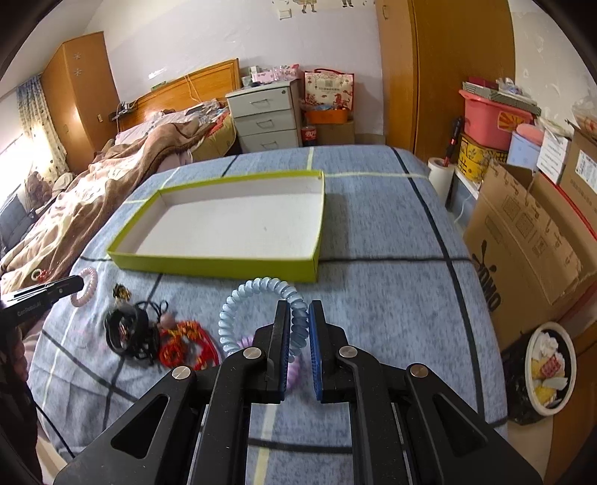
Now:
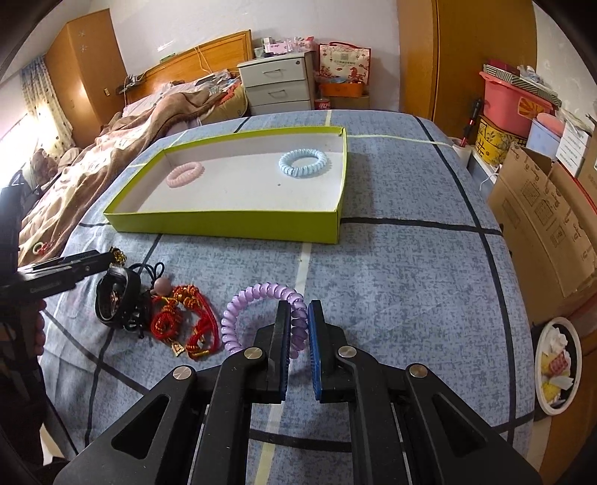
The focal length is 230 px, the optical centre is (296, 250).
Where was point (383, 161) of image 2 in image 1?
[359, 200]
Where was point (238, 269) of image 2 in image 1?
hidden
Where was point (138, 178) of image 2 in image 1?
[136, 218]
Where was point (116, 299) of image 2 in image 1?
[125, 332]
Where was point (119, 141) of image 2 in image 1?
[113, 171]
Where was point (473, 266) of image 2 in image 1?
[438, 294]
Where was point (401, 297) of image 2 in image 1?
[370, 326]
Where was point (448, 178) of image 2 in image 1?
[419, 211]
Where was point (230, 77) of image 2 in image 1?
[219, 106]
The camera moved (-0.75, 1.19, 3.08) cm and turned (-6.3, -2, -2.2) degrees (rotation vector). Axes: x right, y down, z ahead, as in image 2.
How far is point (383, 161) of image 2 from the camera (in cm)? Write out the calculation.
Same point in image 1: (359, 200)
Lens distortion: too large to triangulate
Estimated depth ≈ 23.2 cm
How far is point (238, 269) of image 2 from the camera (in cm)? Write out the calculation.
Same point in image 1: hidden, so can't triangulate
Estimated depth ≈ 16.9 cm
